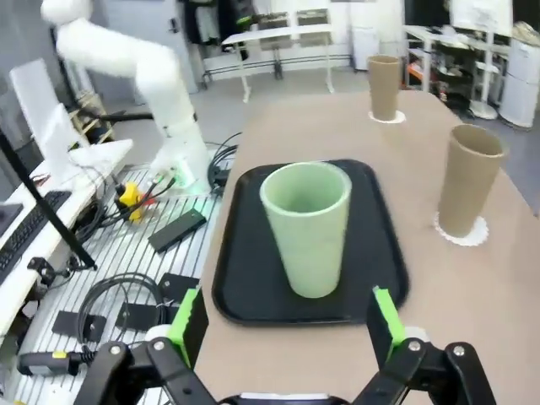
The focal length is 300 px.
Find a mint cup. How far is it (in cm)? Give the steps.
Location: (305, 196)
Endpoints: (276, 240), (347, 216)
Size in pixels = sqrt((347 - 276)^2 + (240 - 216)^2) = 75 px
Actual size: about 7.9 cm
Depth = focal length * actual size / size in pixels = 300 * 7.9 / 75 = 31.6 cm
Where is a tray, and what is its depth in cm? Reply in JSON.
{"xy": [251, 293], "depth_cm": 40.3}
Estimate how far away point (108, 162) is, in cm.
97.3
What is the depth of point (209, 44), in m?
3.414
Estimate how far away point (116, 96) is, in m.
3.830
